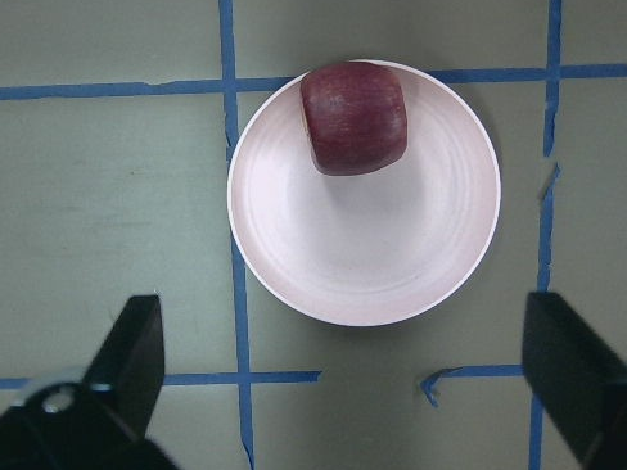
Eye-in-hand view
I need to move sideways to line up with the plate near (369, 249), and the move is 37 mm to the right.
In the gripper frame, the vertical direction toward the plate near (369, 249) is down.
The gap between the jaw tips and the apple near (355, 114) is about 226 mm.
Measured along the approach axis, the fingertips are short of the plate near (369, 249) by 295 mm.
